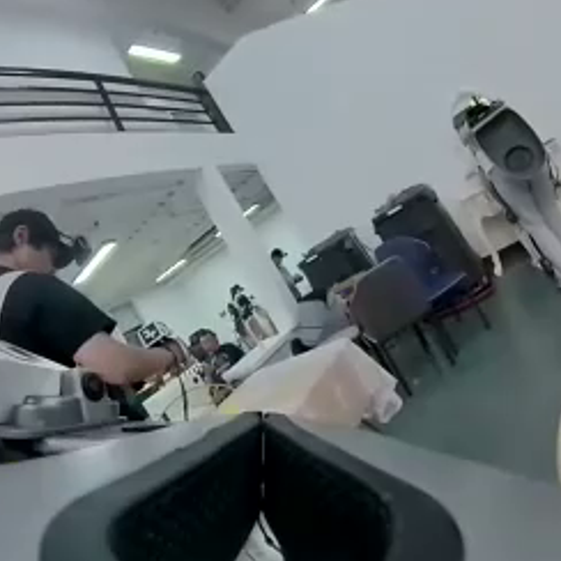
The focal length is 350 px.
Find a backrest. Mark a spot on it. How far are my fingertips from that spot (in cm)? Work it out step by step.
Where the fingertips would meet: at (245, 409), depth: about 10.7 cm
Backrest: at (392, 297), depth: about 179.1 cm
Forward = object depth - fingertip depth = 179.1 - 10.7 = 168.4 cm
Right of the fingertips: about 68.0 cm
Down from the fingertips: about 22.3 cm
Total distance = sqrt(forward^2 + right^2 + down^2) = sqrt(168.4^2 + 68.0^2 + 22.3^2) = 183.0 cm
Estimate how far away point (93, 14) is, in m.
3.427
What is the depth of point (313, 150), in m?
3.647
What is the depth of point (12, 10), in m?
2.700
